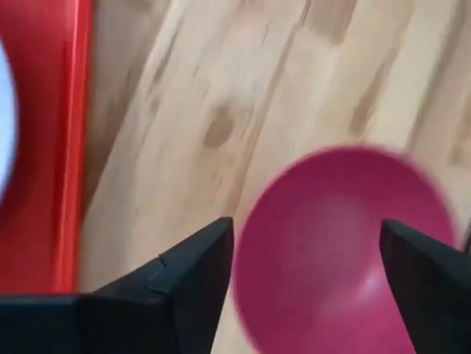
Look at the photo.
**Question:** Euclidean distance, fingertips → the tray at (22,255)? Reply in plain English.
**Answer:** Straight-line range from the fingertips to the tray at (22,255): 214 millimetres.

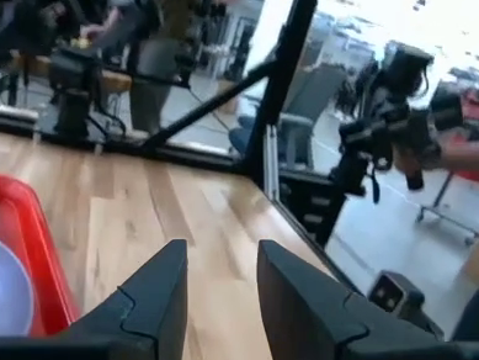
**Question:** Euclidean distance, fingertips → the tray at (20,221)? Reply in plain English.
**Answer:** Straight-line range from the fingertips to the tray at (20,221): 397 millimetres.

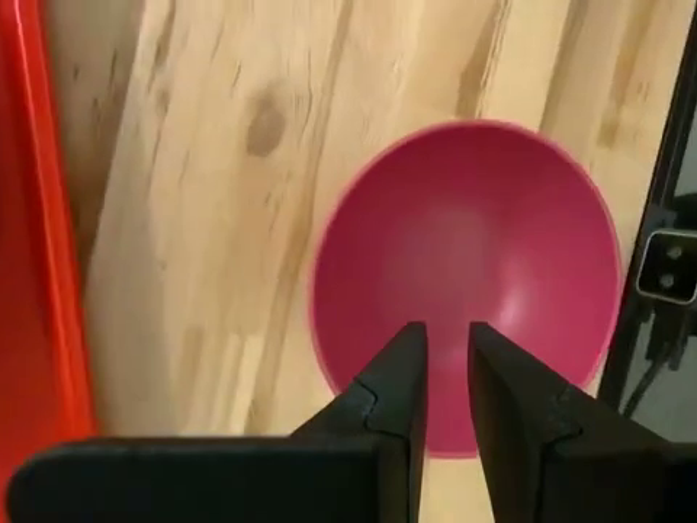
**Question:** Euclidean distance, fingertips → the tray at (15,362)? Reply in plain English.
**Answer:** Straight-line range from the fingertips to the tray at (15,362): 222 millimetres.

